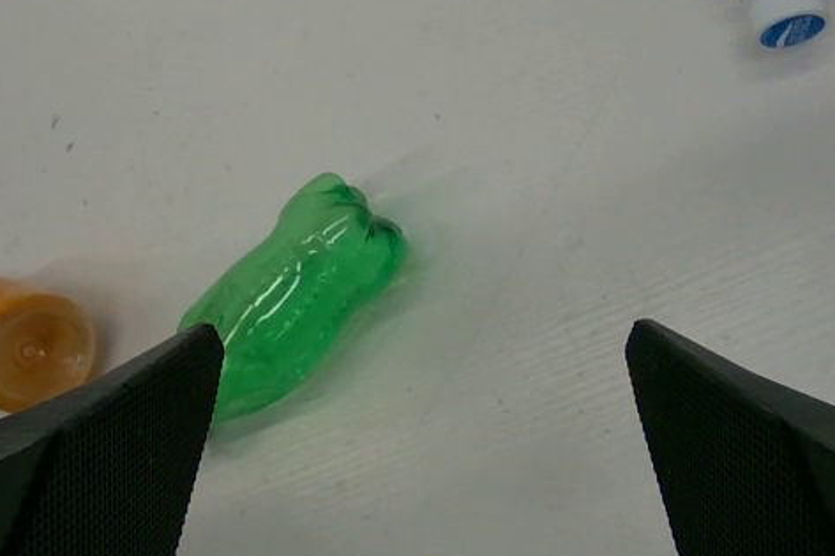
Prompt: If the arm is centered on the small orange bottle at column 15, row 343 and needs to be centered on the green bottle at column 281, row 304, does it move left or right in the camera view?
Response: right

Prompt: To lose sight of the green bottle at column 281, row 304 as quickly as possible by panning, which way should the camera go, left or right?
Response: right

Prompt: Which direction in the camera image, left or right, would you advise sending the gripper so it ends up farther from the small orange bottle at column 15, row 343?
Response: right

